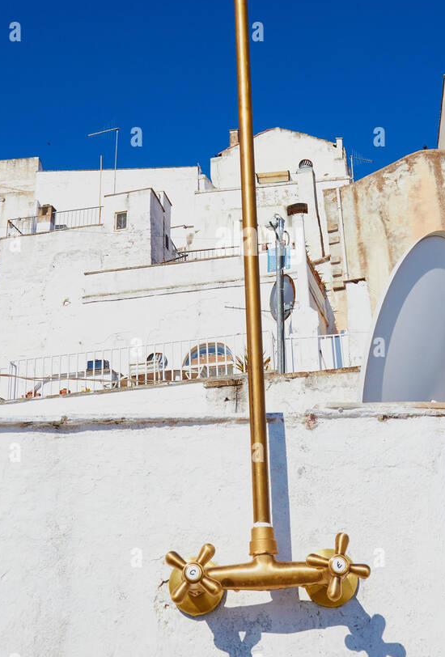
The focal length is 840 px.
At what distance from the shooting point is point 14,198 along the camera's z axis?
41.9 m

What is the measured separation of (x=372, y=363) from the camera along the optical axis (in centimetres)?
541

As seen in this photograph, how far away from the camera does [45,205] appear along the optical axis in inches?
1386

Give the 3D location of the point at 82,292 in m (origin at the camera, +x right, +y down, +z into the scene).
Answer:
(-4.48, -1.16, 27.03)

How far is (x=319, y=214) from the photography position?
37.7 m

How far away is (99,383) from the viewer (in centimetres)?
2070

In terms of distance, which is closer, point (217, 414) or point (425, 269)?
point (217, 414)

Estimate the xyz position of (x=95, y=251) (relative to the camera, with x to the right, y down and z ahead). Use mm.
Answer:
(-4336, -2644, 28720)

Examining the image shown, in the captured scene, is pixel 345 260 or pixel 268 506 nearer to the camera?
pixel 268 506

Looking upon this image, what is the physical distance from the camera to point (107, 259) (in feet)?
94.6

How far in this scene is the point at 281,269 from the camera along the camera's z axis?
52.3 feet

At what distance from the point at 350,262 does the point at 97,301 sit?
7.71 meters

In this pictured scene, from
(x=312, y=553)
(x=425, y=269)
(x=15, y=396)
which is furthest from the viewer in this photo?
(x=15, y=396)

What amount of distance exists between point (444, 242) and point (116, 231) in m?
24.1

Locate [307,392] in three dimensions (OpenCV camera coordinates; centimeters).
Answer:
(140, 104, 1383)

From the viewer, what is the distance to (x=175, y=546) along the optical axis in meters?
3.87

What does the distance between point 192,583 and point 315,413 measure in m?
1.00

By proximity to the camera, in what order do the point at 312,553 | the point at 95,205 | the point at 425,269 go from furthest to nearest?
the point at 95,205 > the point at 425,269 > the point at 312,553

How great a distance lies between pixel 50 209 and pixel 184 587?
31.2 meters

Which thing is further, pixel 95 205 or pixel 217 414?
pixel 95 205

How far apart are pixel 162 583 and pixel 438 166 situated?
777 inches

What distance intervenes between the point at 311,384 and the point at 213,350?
835cm

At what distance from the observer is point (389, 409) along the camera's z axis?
4033 millimetres
